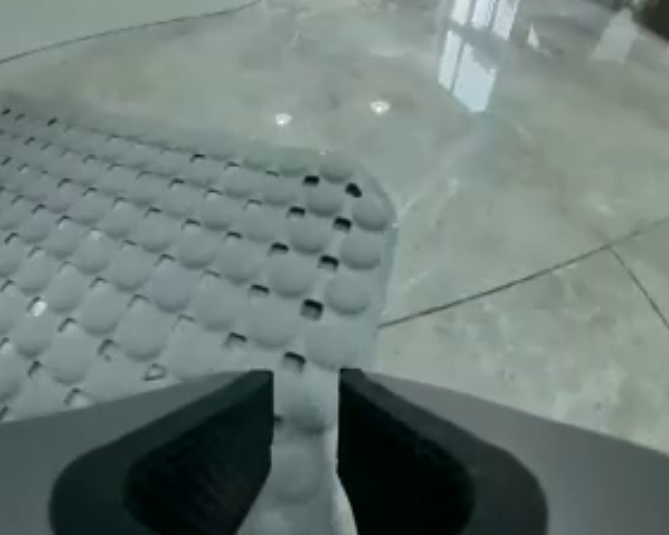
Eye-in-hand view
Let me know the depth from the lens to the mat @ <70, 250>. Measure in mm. 186 mm.
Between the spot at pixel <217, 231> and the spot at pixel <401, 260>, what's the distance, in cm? 10.5 cm.
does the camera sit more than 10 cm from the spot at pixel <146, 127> Yes.
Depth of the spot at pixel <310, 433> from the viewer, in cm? 14.9 cm.
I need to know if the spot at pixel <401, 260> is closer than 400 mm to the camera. Yes.
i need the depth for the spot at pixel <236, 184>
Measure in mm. 219 mm.
